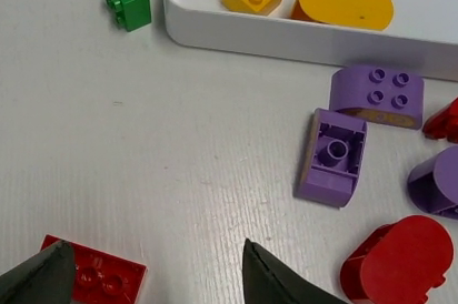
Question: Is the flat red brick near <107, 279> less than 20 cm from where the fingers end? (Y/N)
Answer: Y

